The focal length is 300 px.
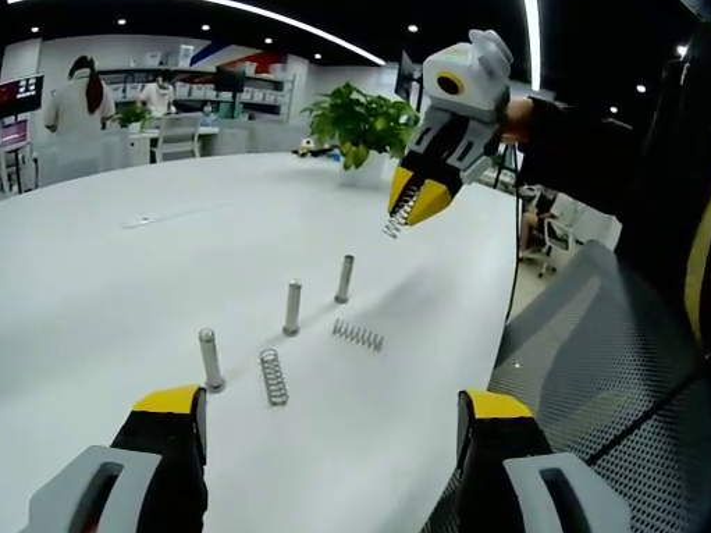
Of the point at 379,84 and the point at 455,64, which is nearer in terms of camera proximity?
the point at 455,64

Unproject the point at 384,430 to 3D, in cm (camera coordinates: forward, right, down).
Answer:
(20.1, 2.4, 12.6)

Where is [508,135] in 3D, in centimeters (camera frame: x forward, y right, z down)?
(26.3, 16.7, -13.8)

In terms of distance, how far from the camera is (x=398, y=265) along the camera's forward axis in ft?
1.515

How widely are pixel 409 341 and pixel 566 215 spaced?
271.7 cm

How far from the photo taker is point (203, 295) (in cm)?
30.1

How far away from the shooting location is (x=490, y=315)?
37.5 centimetres

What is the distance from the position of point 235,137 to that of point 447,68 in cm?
233.2

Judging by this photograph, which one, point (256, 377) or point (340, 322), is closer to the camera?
point (256, 377)

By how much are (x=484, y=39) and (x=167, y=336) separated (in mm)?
400

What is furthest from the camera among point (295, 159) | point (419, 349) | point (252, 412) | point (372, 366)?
point (295, 159)

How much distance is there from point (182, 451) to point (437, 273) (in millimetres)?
440

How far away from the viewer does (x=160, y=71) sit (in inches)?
136.18

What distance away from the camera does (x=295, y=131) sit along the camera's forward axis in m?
1.928

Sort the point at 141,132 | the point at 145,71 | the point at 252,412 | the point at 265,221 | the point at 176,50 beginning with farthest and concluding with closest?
the point at 176,50, the point at 145,71, the point at 141,132, the point at 265,221, the point at 252,412

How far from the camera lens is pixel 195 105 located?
13.389 feet

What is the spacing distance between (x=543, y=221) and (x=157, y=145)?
3819 mm

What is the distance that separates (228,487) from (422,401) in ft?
0.556

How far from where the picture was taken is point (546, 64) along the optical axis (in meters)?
3.069

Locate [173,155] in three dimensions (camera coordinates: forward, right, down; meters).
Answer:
(2.424, -1.848, -1.129)

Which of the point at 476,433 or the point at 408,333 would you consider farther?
the point at 408,333

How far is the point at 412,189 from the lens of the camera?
0.275m

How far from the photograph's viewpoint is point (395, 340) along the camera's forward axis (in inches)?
11.89
